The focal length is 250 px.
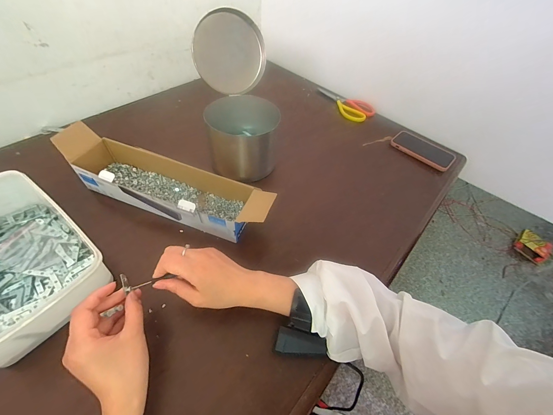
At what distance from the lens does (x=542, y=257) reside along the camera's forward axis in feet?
4.40

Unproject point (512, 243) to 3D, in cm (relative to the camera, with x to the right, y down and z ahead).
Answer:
(134.1, 20.5, 139.7)

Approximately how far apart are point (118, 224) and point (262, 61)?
459 millimetres

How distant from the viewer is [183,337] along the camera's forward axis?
352 mm

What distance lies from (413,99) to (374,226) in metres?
0.50

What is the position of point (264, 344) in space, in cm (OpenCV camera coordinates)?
(-1.7, 19.5, 35.0)

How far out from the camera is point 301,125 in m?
0.71

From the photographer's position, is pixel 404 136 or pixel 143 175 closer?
pixel 143 175

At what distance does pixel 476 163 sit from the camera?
2.205 feet

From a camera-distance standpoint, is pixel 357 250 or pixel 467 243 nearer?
pixel 357 250

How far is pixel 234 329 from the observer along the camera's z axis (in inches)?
14.21

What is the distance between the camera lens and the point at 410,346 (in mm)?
293

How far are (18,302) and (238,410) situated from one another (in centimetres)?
34.3

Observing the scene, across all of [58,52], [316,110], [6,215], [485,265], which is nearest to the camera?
[6,215]

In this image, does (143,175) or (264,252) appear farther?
(143,175)

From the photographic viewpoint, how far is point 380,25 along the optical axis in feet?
2.77

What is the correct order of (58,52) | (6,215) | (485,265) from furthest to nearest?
1. (485,265)
2. (58,52)
3. (6,215)

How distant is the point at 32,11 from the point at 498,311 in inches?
78.91

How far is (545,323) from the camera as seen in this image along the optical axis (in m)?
1.22

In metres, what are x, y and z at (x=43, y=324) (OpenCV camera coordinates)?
(-0.300, 0.151, 0.317)

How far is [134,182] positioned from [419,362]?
0.55 metres

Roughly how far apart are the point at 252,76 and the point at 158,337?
53.1 centimetres

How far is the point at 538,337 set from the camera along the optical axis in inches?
46.89
